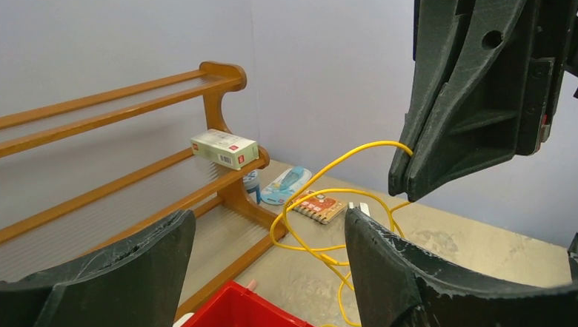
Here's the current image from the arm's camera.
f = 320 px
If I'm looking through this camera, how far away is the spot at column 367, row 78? 68.5cm
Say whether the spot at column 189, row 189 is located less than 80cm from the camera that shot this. yes
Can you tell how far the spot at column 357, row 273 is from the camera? 12.3cm
